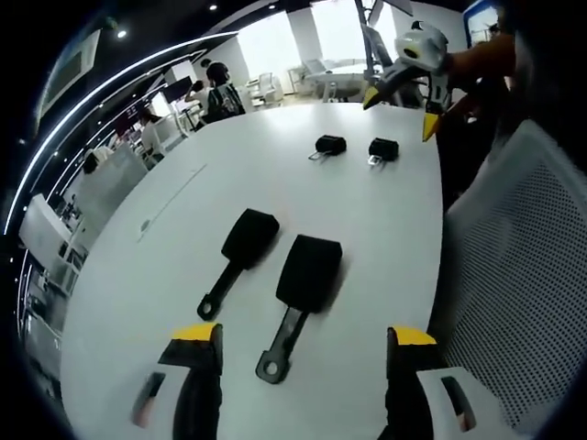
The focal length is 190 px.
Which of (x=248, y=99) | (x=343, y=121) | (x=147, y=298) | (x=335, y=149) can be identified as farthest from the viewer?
(x=248, y=99)

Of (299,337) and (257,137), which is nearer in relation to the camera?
(299,337)

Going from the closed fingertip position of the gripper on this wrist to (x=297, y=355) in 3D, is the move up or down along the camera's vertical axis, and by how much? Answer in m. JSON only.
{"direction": "down", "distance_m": 0.056}

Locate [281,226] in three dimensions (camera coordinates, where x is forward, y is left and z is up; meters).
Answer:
(0.255, 0.028, 0.009)

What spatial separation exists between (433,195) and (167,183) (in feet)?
2.08

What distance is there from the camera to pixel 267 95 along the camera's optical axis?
304.7cm

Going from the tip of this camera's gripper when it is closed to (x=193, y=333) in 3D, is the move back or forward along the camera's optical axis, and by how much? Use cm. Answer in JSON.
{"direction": "back", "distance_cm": 3.3}

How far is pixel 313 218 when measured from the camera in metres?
0.25

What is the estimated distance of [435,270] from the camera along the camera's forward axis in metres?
0.17

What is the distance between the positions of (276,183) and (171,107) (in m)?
3.71

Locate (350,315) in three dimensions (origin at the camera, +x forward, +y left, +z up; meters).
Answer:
(0.171, -0.046, -0.079)

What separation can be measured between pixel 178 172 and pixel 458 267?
669 millimetres

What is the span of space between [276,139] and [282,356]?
43.7 cm

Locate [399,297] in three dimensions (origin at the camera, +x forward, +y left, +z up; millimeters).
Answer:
(168, -96, -63)

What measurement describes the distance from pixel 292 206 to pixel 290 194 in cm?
2.7

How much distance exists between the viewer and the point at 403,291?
0.17 meters

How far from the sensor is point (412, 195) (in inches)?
9.40

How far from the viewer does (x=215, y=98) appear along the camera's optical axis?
1859 millimetres

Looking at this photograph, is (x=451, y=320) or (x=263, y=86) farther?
(x=263, y=86)

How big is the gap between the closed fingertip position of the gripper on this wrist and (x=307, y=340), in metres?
0.07

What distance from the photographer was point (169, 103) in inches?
87.66

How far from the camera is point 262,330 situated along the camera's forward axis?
17.9 centimetres

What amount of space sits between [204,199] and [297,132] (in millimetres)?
269

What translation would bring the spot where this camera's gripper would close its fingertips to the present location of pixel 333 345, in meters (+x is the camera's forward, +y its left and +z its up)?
(0.042, -0.025, -0.045)

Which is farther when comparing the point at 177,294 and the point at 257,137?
the point at 257,137

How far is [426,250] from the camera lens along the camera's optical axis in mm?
188

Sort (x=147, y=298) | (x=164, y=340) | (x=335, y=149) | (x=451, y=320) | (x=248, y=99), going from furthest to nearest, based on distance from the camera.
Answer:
(x=248, y=99) → (x=335, y=149) → (x=147, y=298) → (x=164, y=340) → (x=451, y=320)
